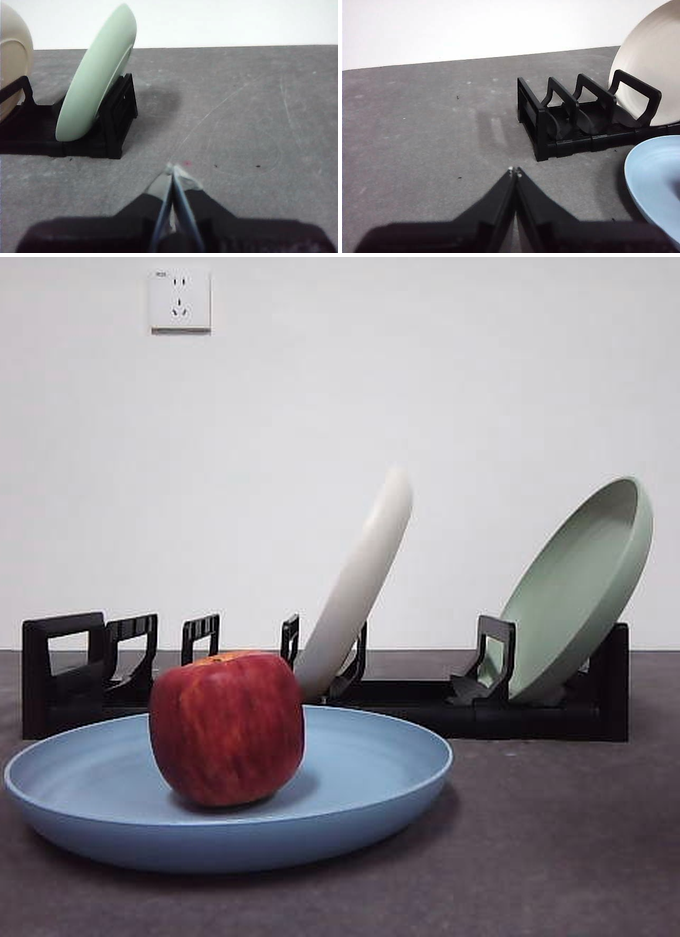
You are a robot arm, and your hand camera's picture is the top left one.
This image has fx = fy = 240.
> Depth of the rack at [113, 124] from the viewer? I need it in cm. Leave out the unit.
30.0
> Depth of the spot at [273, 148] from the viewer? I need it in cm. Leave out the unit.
32.7
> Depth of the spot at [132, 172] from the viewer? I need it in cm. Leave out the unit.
30.1
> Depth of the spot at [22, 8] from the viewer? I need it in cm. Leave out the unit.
70.5
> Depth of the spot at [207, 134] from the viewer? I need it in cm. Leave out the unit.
35.9
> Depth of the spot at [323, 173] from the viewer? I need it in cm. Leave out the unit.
28.6
